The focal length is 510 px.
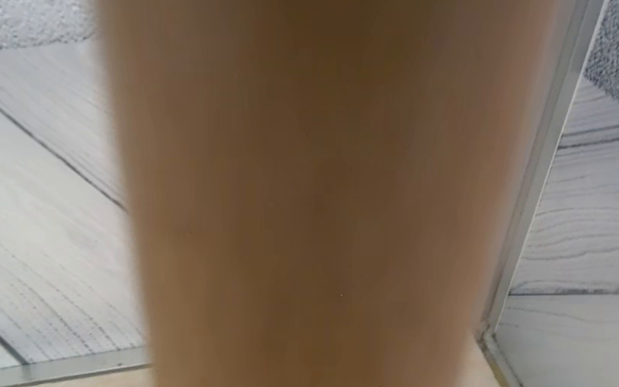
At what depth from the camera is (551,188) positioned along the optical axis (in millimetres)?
399

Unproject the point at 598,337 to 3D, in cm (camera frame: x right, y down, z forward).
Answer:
(20.8, 9.9, 37.3)

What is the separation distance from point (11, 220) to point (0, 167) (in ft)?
0.131

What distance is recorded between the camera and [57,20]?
31.9 centimetres

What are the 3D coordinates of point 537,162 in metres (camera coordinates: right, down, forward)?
(0.166, -0.017, 0.393)

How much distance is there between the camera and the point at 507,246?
1.426ft

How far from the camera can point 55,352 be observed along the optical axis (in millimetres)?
425

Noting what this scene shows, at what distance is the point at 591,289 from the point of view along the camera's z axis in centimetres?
37.7

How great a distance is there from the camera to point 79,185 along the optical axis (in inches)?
14.33

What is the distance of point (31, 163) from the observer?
0.351 metres

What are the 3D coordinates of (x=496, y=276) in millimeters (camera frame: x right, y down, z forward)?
(163, 71, 455)

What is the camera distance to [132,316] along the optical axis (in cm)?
42.7

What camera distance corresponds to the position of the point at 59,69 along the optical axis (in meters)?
0.330
